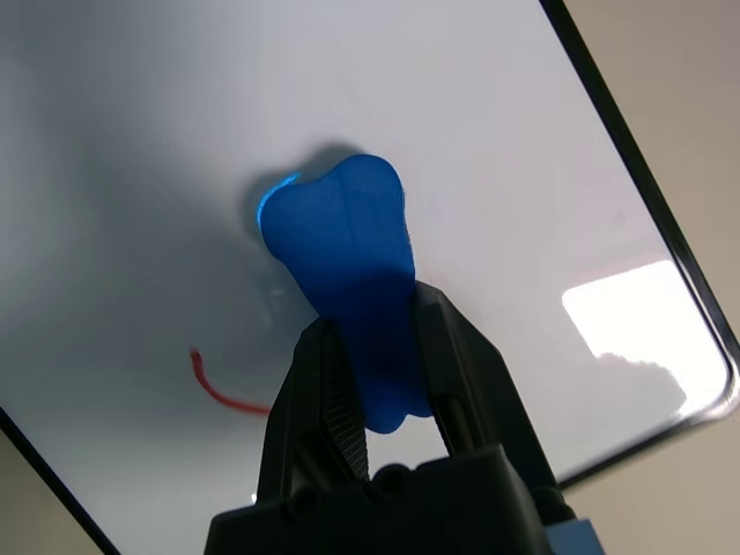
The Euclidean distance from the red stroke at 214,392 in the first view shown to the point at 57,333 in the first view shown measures 6.0 centimetres.
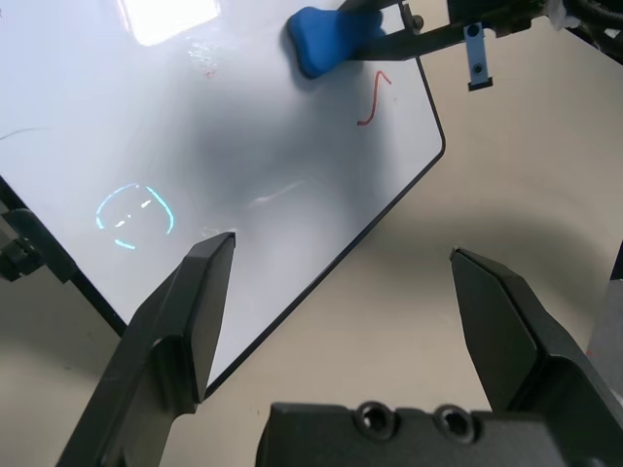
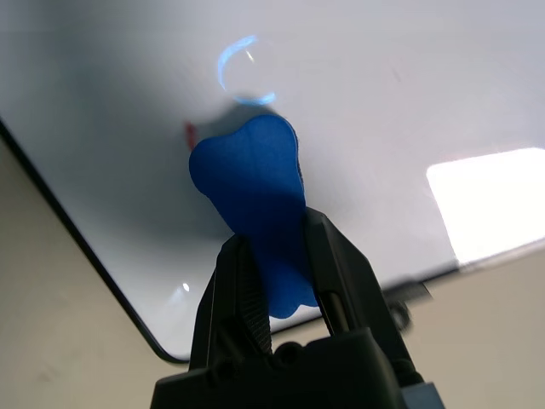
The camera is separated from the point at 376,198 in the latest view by 15.7 centimetres.
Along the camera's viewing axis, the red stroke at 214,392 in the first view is 17.1 centimetres out.
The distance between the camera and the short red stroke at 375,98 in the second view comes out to 29.5 centimetres.
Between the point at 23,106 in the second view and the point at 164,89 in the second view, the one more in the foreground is the point at 23,106 in the second view.
